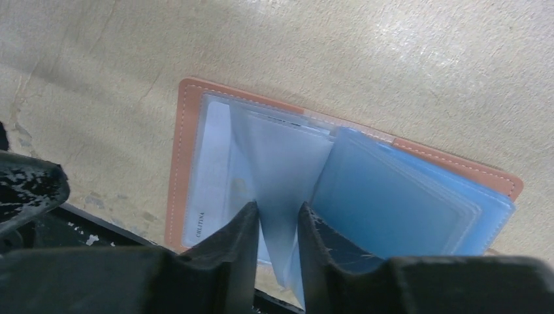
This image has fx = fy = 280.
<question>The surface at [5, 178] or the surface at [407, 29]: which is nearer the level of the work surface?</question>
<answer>The surface at [407, 29].</answer>
